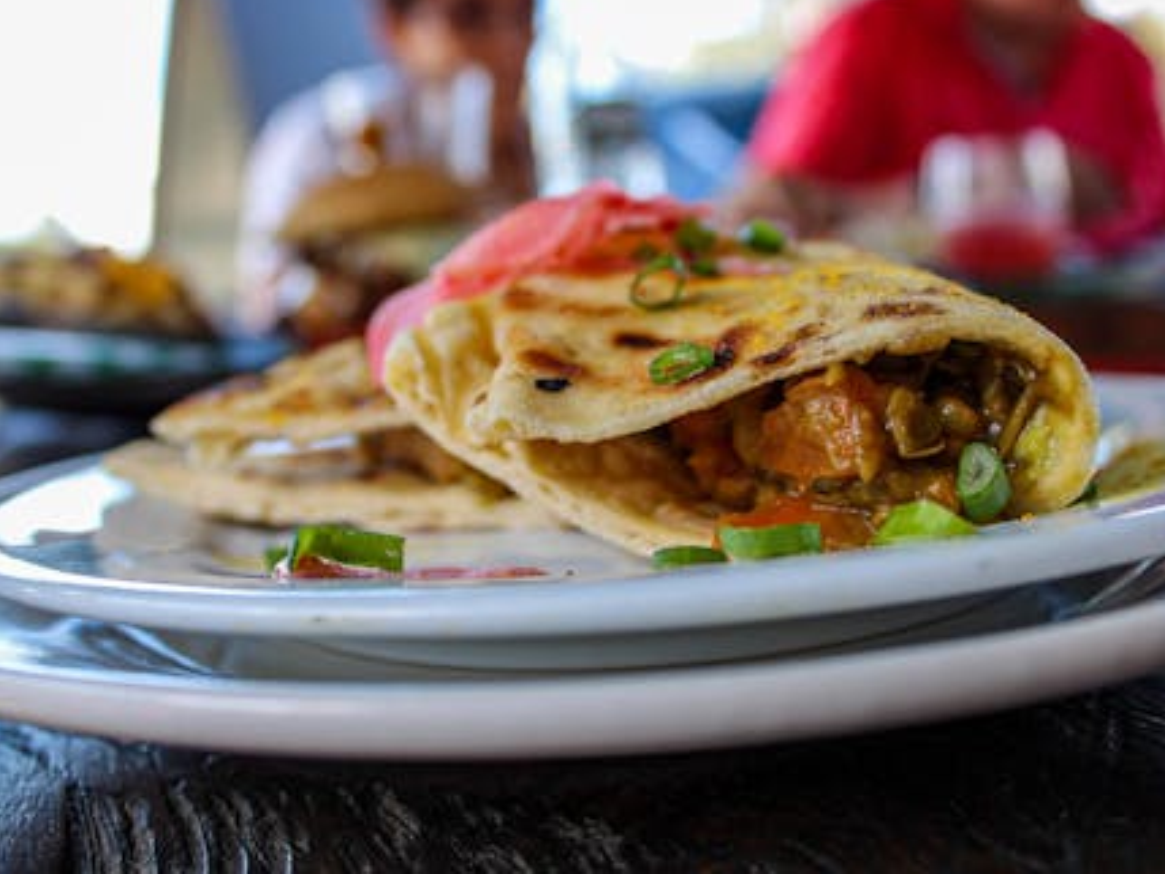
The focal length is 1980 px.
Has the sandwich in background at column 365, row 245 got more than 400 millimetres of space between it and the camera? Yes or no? yes
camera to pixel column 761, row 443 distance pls 39.9 centimetres
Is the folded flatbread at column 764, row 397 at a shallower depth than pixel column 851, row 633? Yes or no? no
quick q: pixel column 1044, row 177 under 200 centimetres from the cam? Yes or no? yes
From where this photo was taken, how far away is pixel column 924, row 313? 36.2 centimetres
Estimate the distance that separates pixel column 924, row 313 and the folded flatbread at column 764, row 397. 5.1 centimetres
